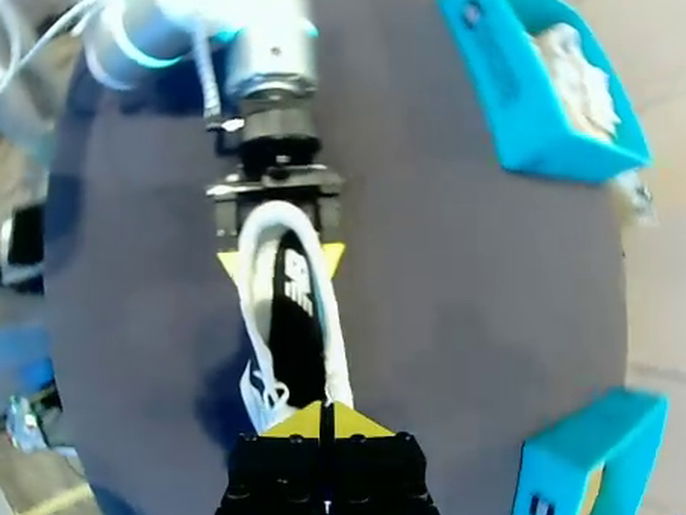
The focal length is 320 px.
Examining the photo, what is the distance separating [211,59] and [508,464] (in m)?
0.732

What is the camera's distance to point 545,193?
17.01 inches

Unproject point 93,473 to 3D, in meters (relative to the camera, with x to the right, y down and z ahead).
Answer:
(-0.334, 0.280, 0.250)

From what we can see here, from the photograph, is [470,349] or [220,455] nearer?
[220,455]

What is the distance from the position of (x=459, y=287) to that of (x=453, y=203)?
106mm

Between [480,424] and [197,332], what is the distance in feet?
1.247

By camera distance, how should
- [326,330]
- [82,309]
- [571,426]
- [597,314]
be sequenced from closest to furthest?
[326,330]
[82,309]
[571,426]
[597,314]

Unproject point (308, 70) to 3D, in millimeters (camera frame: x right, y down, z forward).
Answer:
(-32, -189, 280)

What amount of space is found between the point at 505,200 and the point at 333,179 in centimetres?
26.2

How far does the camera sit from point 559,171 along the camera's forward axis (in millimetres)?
420

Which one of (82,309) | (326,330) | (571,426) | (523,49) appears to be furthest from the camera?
(571,426)

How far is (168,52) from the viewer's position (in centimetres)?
23.5

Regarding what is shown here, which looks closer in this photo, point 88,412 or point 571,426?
point 88,412

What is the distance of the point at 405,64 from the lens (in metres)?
0.411

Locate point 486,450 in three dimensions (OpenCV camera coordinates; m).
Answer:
(0.210, 0.268, 0.359)

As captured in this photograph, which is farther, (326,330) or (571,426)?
(571,426)

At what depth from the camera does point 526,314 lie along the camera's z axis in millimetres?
395

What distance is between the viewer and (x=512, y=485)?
361mm

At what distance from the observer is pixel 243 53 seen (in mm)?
262

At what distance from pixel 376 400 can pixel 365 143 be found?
0.309 m

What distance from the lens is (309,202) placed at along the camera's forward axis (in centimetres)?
32.2

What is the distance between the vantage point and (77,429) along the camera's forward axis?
25.7 cm

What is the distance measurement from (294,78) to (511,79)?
0.300m
